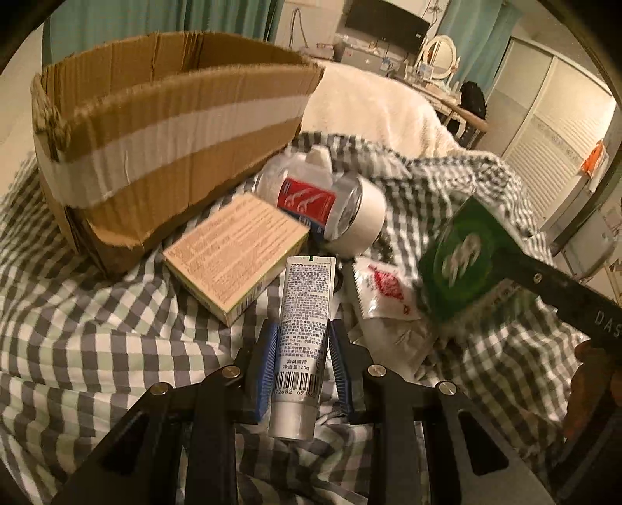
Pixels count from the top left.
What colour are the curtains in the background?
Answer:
The curtains are teal.
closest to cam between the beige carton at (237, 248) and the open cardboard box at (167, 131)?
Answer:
the open cardboard box
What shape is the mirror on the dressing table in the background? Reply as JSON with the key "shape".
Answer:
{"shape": "oval"}
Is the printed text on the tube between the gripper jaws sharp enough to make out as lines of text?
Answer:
Yes, fairly sharp
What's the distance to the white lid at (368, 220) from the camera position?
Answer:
7.6 inches
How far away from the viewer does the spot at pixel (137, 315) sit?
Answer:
5.2 inches
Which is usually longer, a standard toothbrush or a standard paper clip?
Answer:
A toothbrush
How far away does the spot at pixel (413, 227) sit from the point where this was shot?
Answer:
10.8 inches
